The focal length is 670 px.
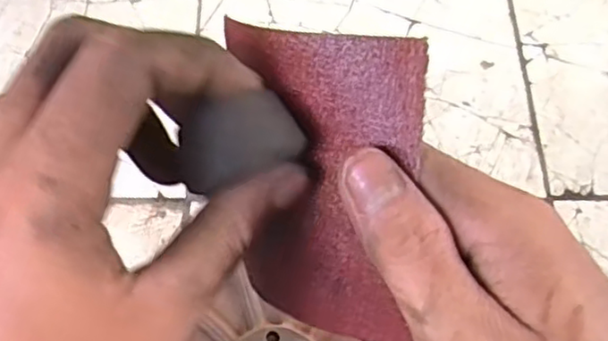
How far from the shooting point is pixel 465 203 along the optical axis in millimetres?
167

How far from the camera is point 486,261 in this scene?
0.161 meters

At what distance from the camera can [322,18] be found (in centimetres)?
83.9

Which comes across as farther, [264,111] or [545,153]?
[545,153]

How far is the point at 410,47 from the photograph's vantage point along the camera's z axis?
171 mm

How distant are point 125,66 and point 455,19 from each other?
0.752 meters

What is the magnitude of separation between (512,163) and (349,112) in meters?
0.622

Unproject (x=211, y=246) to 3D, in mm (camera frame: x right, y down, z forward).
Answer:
(-23, 19, 170)

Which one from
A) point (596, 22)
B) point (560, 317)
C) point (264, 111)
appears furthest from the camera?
point (596, 22)

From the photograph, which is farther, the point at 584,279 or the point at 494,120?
the point at 494,120

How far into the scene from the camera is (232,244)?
173 millimetres

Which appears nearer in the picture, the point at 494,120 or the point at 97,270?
the point at 97,270

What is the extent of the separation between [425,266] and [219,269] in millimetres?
52

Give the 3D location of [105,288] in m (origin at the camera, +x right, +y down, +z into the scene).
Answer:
(-0.045, 0.027, 0.151)

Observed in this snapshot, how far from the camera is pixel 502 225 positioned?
0.161 metres

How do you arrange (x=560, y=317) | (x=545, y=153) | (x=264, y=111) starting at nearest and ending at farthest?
(x=560, y=317)
(x=264, y=111)
(x=545, y=153)

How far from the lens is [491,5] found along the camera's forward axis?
851 millimetres

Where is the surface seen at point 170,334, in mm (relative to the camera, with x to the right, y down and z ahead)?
(-33, 40, 164)

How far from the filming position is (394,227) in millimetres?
163

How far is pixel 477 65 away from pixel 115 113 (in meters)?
0.722

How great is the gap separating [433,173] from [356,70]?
3.3 cm

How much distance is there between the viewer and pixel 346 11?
2.777 feet

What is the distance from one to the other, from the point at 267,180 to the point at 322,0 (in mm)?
702
